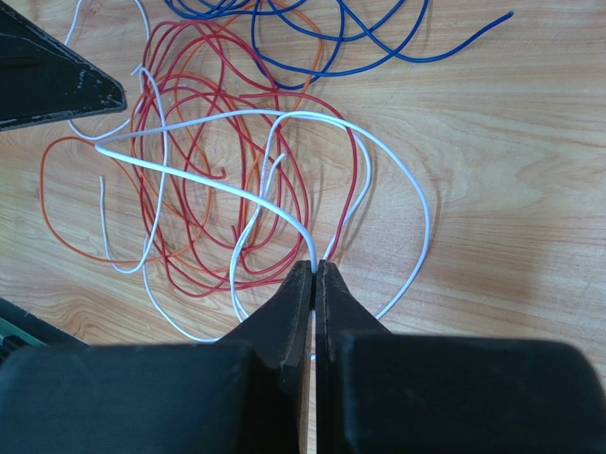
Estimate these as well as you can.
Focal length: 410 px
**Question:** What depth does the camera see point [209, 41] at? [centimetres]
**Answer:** The distance from the camera to point [209, 41] is 25.4 centimetres.

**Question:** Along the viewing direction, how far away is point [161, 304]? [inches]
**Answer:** Measured from the camera, point [161, 304] is 11.5 inches away.

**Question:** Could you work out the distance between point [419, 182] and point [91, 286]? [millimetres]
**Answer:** Straight-line distance, point [419, 182] to point [91, 286]: 280 millimetres.

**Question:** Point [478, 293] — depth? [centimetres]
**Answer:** The range from the camera to point [478, 293] is 18.0 centimetres.

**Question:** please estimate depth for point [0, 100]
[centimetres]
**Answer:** In this image, the depth of point [0, 100] is roughly 15.6 centimetres.

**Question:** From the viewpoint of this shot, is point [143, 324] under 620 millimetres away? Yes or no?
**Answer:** yes

